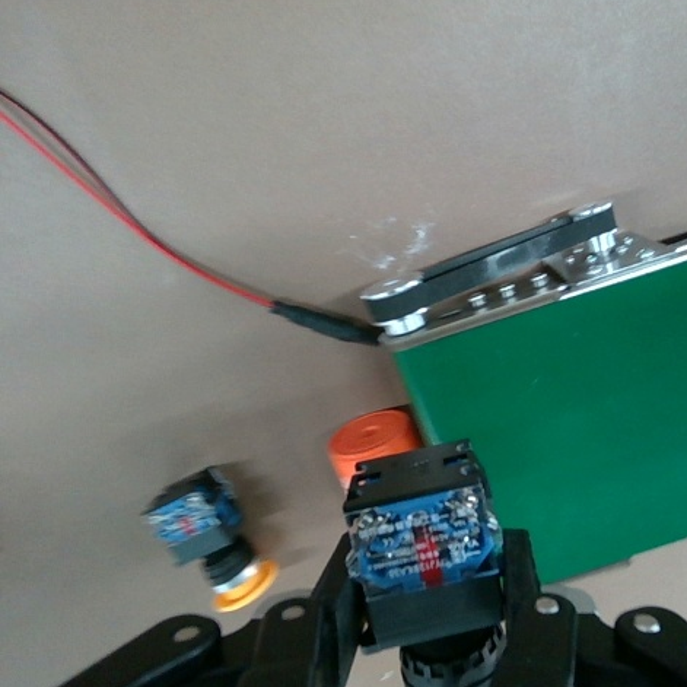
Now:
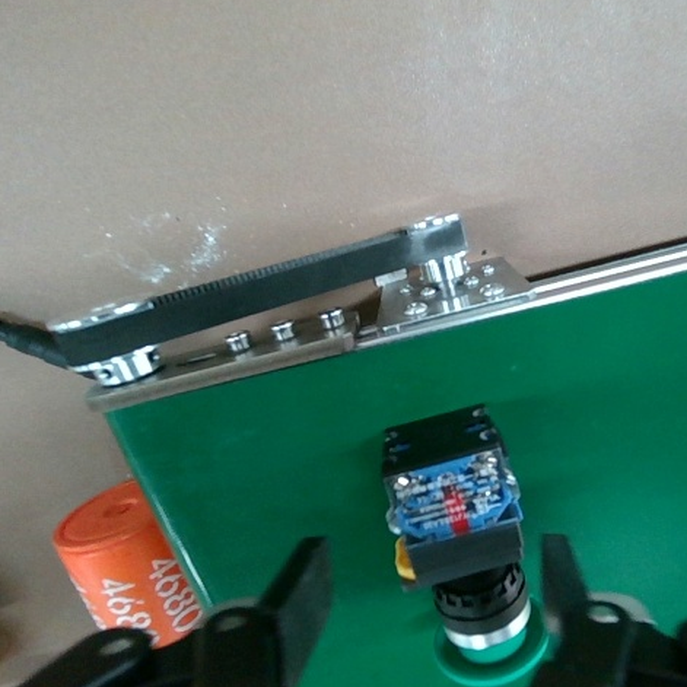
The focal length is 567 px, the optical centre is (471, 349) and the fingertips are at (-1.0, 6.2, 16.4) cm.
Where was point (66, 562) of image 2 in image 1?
[338, 467]
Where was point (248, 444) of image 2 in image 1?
[488, 369]
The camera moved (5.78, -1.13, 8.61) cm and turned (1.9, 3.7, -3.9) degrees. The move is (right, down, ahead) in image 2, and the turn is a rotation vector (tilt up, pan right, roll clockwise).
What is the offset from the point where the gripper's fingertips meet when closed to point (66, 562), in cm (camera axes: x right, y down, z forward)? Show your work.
Match in image 1: (338, 467)
Lens distortion: small
Without the rotation = (338, 467) rotated by (-1.9, -3.7, 3.9) degrees = (289, 478)
Shift in x = 289 − 66 = 223 px
Pixels from centre = 289 − 471 = -182 px
Depth = (focal length × move right − pixels from centre × move ahead) ÷ shift = (567 × 5.78 − (-182) × 8.61) ÷ 223 = (3277.26 − (-1567.02)) ÷ 223 = 4844.28 ÷ 223 = 21.7 cm
Right of the camera ≈ -15.7 cm
Down from the camera ≈ 8.3 cm
From the fingertips = (right, down, depth) − fingertips = (-15.7, 8.3, 21.7) − (-1.0, 6.2, 16.4) = (-14.7, 2.1, 5.3) cm
If I closed now, would that point be between the fingertips? no
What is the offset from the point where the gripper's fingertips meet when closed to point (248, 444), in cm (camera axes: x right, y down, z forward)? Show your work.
Match in image 1: (488, 369)
Lens distortion: small
Without the rotation = (488, 369) rotated by (-1.9, -3.7, 3.9) degrees = (449, 388)
Shift in x = 449 − 248 = 201 px
Pixels from centre = 449 − 471 = -22 px
Depth = (focal length × move right − pixels from centre × move ahead) ÷ shift = (567 × 5.78 − (-22) × 8.61) ÷ 201 = (3277.26 − (-189.42)) ÷ 201 = 3466.68 ÷ 201 = 17.2 cm
Right of the camera = (x − centre x) × depth ÷ focal length = (248 − 471) × 17.2 ÷ 567 = -6.8 cm
Down from the camera = (y − centre y) × depth ÷ focal length = (444 − 349) × 17.2 ÷ 567 = 2.9 cm
From the fingertips = (right, down, depth) − fingertips = (-6.8, 2.9, 17.2) − (-1.0, 6.2, 16.4) = (-5.8, -3.3, 0.8) cm
If I closed now, would that point be between the fingertips? no
